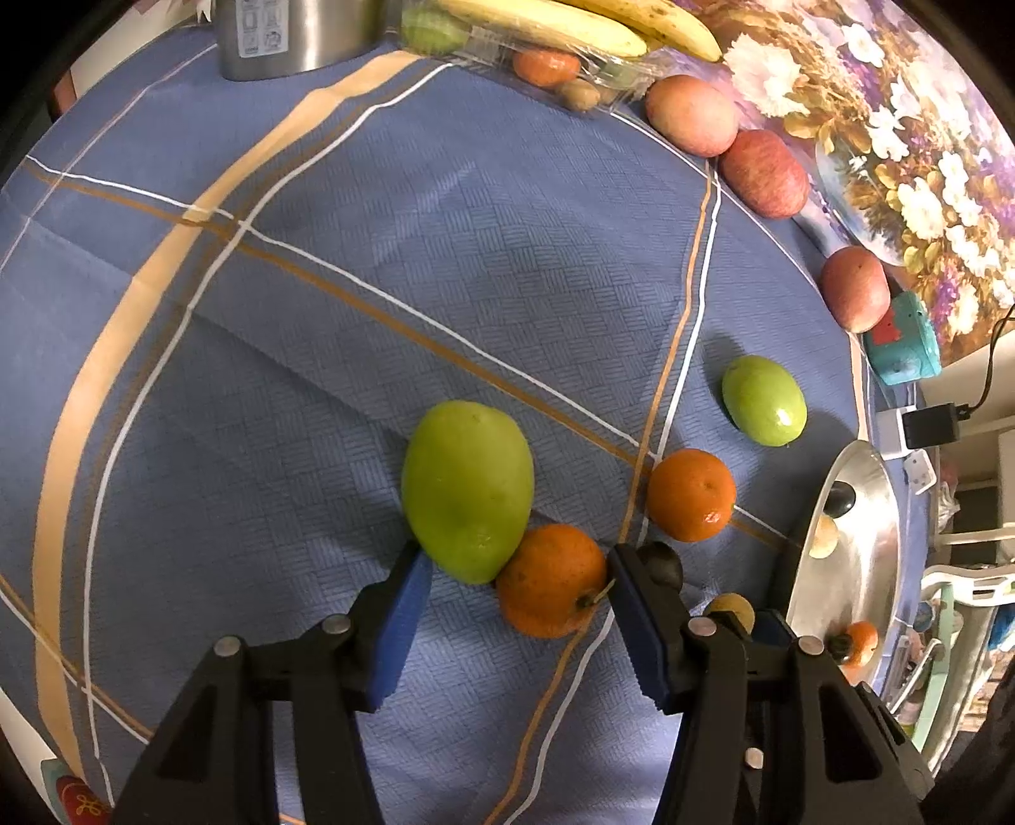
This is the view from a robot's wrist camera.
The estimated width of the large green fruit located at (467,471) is 36 mm.
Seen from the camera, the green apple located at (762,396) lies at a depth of 149 mm.
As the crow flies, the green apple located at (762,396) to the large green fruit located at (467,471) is 138 mm.
